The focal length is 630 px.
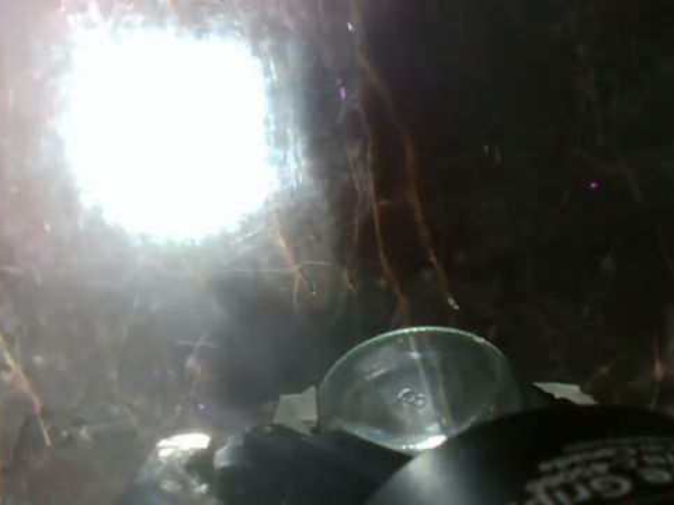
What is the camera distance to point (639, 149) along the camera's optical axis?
8.48 inches

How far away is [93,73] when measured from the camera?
7.56 inches

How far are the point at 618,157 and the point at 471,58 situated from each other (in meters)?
0.060

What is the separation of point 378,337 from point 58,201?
0.378 feet

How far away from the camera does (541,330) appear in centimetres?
22.8

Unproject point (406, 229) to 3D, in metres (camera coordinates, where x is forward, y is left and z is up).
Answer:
(0.214, -0.023, 0.008)

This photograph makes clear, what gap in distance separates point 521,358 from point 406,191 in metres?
0.075

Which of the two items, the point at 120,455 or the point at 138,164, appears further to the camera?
the point at 120,455

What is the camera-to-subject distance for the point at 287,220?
0.209 metres

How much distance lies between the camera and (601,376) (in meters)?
0.235

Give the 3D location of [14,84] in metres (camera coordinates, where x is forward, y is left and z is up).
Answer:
(0.191, 0.098, 0.051)

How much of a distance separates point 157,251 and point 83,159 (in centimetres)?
3.7

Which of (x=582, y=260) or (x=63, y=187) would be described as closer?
(x=63, y=187)

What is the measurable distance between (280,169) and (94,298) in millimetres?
75

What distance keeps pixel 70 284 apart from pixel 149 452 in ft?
0.219

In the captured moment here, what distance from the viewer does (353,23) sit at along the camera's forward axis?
19.6 cm

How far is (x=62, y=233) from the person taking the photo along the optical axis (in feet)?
0.665

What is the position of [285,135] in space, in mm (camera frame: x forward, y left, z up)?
(203, 16, 37)

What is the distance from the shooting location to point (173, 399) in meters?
0.221

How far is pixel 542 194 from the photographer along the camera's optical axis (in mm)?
216
